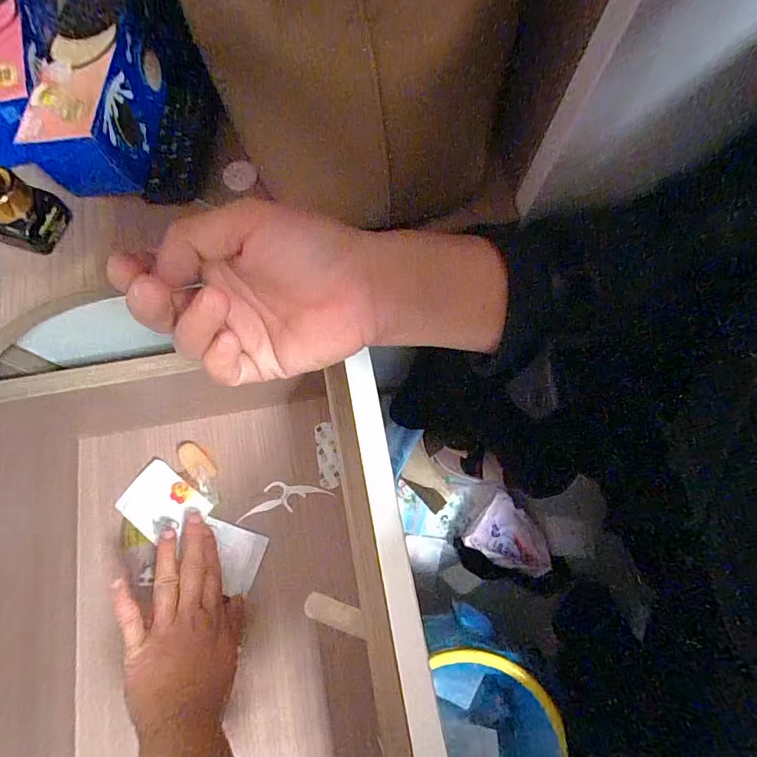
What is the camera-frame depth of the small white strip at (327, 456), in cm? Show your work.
Edges: (322, 421), (332, 490)
True span across the view ≈ 7.4 cm
Apparent span = √((332 − 322)² + (490 − 421)²) = 70 px
Focal length ≈ 440 px
Depth = focal length × true span ÷ apparent span = 440 × 7.4 ÷ 70 = 46.5 cm
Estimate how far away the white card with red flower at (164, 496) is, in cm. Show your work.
Edges: (145, 466), (205, 519)
True span across the view ≈ 8.0 cm
Apparent span = √((205 − 145)² + (519 − 466)²) = 80 px
Depth = focal length × true span ÷ apparent span = 440 × 8.0 ÷ 80 = 44.0 cm
